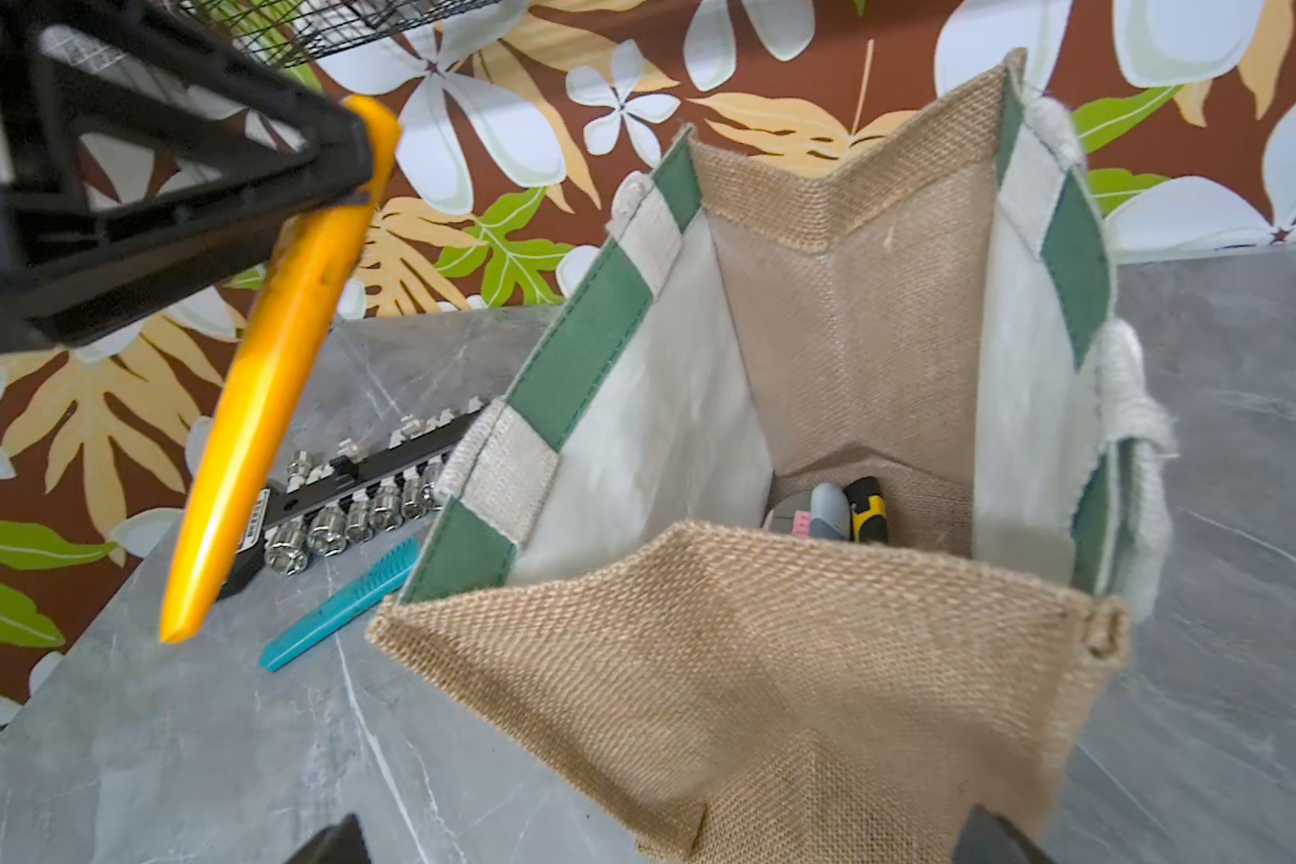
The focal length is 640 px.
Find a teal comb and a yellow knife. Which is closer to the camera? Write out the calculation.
Teal comb: at (340, 616), depth ≈ 48.5 cm
Yellow knife: at (267, 390), depth ≈ 15.9 cm
Compare the depths: 15.9 < 48.5
Answer: yellow knife
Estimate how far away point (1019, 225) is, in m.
0.23
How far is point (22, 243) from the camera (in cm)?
11.3
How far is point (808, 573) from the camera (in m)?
0.14
